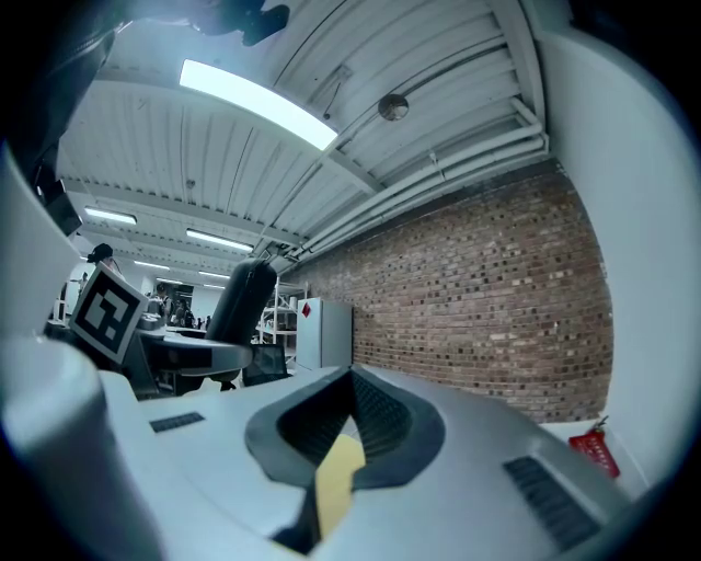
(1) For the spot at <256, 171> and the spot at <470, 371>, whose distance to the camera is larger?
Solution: That would be the spot at <256, 171>.
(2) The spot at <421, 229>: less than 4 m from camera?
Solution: Yep
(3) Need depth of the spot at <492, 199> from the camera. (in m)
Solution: Its depth is about 1.17 m.
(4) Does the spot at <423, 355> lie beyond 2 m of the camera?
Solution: Nope
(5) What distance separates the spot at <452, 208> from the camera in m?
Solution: The depth is 1.45 m.
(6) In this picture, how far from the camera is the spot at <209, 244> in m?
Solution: Depth: 3.10 m.
